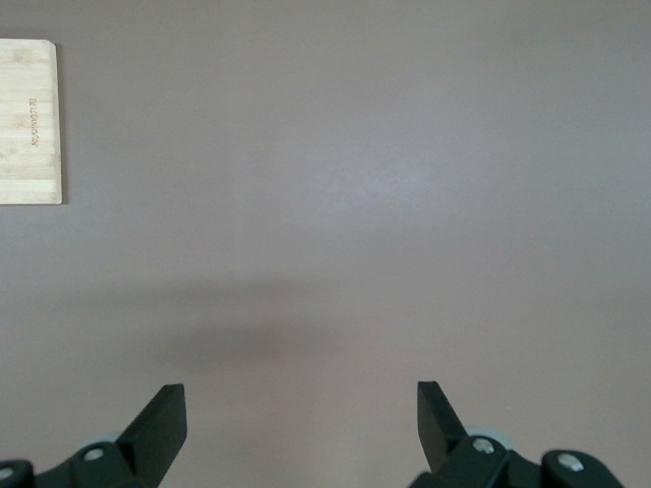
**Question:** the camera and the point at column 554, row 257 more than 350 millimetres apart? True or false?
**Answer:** True.

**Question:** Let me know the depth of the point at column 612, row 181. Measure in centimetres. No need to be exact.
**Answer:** Approximately 62 centimetres.

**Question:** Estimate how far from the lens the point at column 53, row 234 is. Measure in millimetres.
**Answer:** Approximately 606 millimetres.

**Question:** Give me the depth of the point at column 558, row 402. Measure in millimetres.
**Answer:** Approximately 640 millimetres.

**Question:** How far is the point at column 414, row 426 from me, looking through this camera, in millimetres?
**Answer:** Approximately 637 millimetres.

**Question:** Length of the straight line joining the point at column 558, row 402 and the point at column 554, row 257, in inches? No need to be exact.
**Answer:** Approximately 9 inches.

